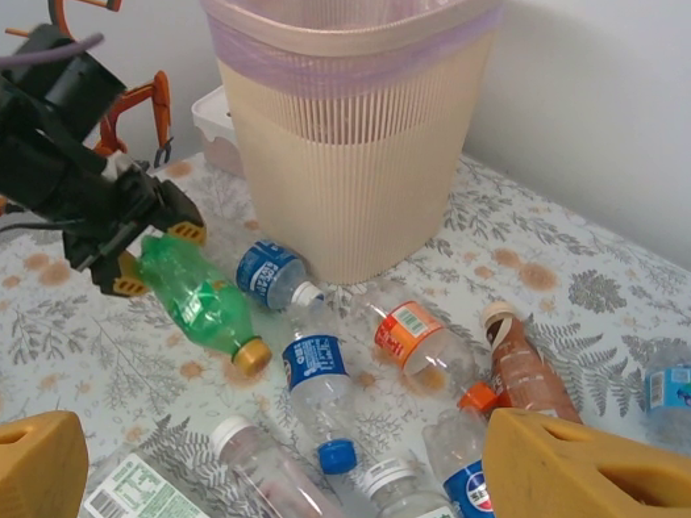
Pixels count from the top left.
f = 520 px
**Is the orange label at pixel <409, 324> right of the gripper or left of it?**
Right.

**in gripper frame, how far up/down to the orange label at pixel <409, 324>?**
Down 20.2 centimetres.

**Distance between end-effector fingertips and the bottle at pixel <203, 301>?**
Around 35.1 centimetres.

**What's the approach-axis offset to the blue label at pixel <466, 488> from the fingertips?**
Around 19.3 centimetres.

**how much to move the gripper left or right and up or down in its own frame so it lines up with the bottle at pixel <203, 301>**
Left 6.7 centimetres, down 16.3 centimetres.

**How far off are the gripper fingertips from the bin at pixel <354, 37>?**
Around 33.2 centimetres.

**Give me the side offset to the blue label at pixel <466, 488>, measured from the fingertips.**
Right 13.6 centimetres.

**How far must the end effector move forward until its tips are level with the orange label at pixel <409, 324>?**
Around 32.7 centimetres.

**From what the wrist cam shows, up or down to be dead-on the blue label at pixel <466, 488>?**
Down.

